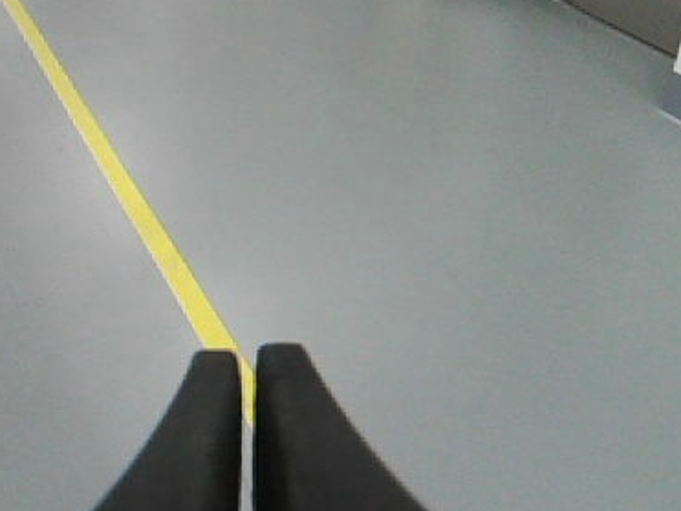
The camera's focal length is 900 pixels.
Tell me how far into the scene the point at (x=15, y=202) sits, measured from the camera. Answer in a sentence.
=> In camera coordinates, the point at (x=15, y=202) has a depth of 74.8 inches.
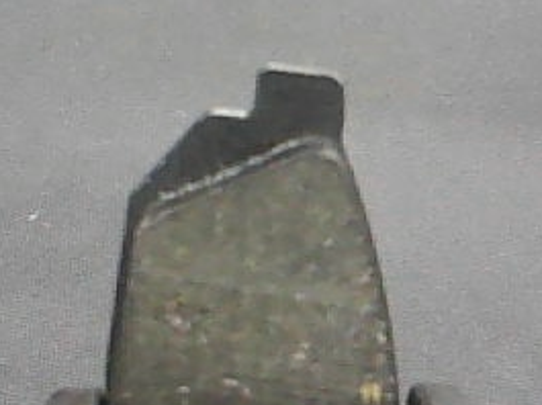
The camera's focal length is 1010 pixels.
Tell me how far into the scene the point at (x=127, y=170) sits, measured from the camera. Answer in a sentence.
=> In camera coordinates, the point at (x=127, y=170) has a depth of 22.4 inches.
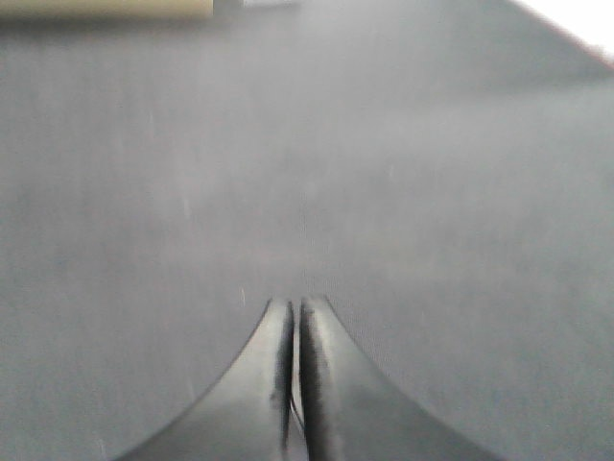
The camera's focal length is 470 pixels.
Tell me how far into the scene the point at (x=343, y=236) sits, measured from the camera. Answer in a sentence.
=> In camera coordinates, the point at (x=343, y=236) has a depth of 21.2 inches.
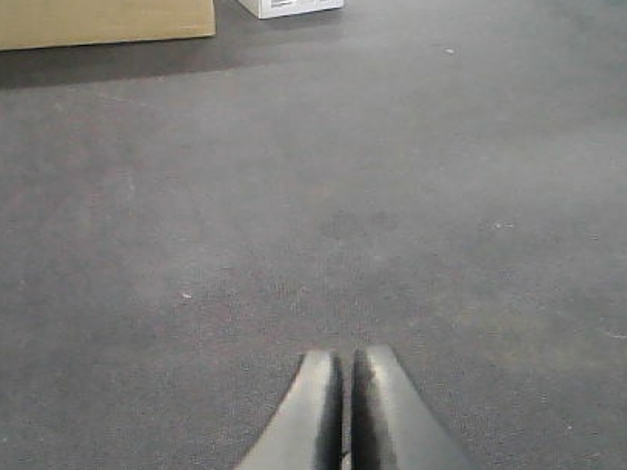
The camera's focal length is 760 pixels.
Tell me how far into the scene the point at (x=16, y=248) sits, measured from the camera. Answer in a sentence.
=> In camera coordinates, the point at (x=16, y=248) has a depth of 24.9 inches.
